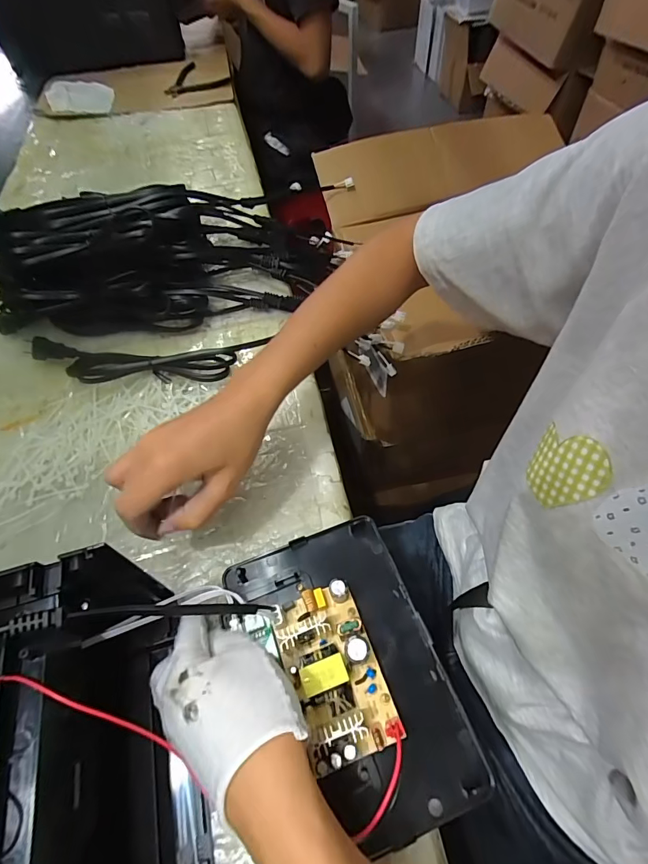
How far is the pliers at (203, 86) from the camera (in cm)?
91.1
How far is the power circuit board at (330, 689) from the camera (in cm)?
26.7
